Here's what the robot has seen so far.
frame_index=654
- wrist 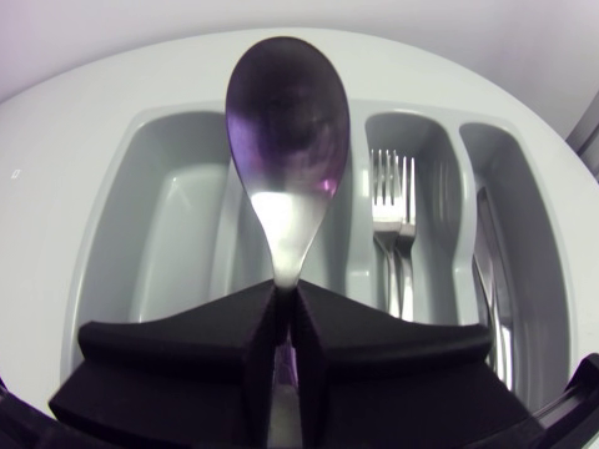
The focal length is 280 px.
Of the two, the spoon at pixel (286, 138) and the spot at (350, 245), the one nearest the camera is the spoon at pixel (286, 138).
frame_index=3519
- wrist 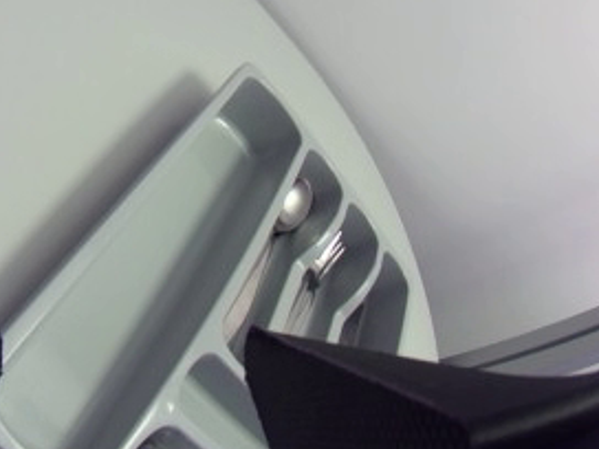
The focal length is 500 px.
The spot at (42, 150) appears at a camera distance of two hundred eighty-six millimetres.
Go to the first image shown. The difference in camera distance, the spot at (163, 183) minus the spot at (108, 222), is sixty millimetres.
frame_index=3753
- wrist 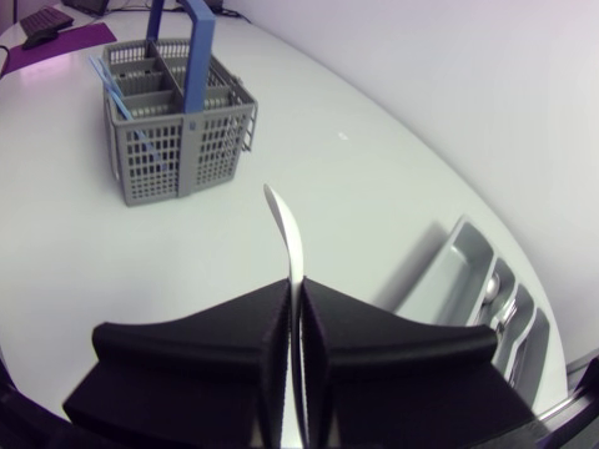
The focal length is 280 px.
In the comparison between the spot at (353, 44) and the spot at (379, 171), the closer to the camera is the spot at (379, 171).
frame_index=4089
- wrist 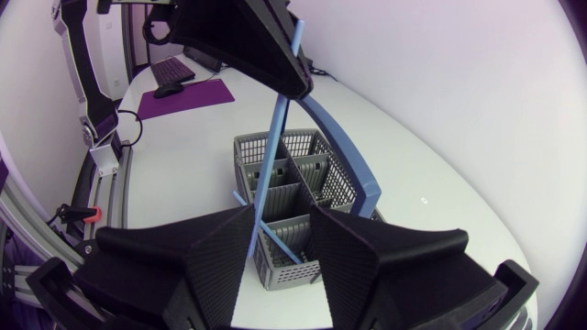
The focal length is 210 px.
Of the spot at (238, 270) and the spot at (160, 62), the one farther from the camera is the spot at (160, 62).
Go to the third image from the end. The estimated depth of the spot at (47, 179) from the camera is two hundred eighty-two millimetres.
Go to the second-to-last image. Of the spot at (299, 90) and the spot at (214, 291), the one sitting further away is the spot at (299, 90).
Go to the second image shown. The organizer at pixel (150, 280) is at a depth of three hundred twenty millimetres.
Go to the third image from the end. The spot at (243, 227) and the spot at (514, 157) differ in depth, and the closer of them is the spot at (243, 227).
